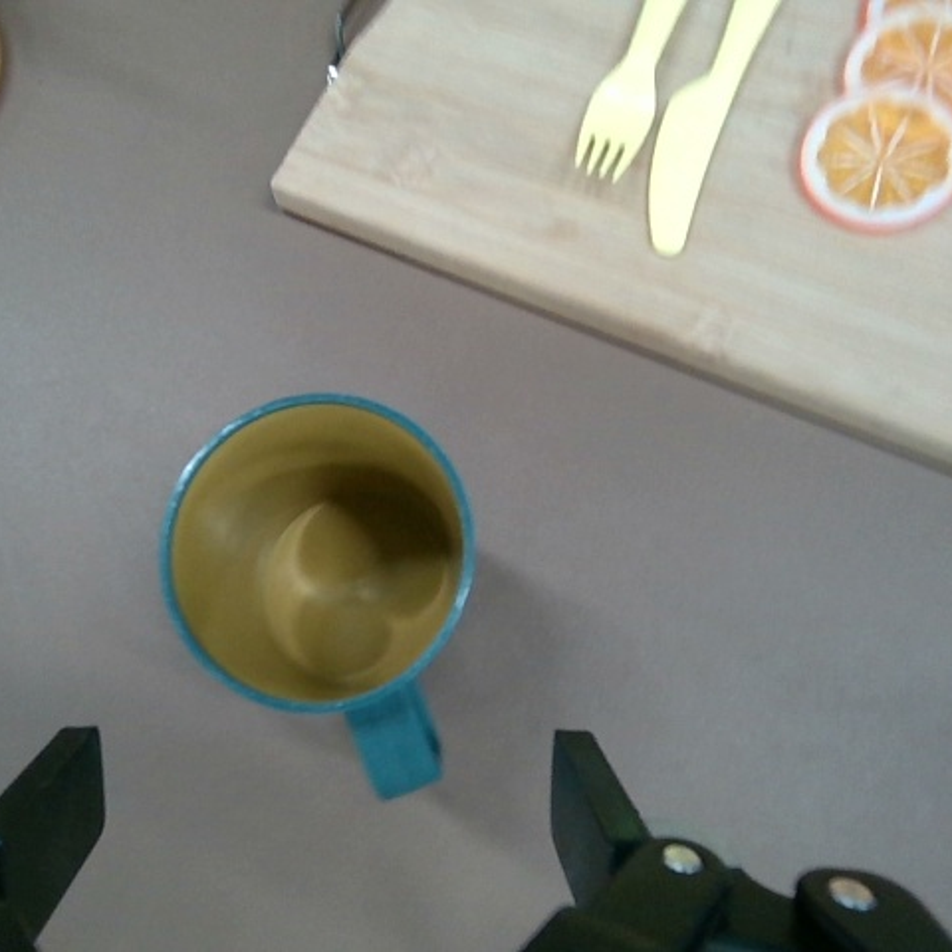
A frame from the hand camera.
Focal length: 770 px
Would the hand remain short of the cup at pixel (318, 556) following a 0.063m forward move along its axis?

yes

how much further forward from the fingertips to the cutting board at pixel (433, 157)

16.9cm forward.

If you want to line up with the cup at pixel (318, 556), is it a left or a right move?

Left, I think.

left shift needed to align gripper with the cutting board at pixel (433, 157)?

no

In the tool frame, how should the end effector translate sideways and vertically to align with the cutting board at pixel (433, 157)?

You'd move 3.4cm right and 18.3cm up.

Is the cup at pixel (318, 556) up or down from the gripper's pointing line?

Move the gripper up.

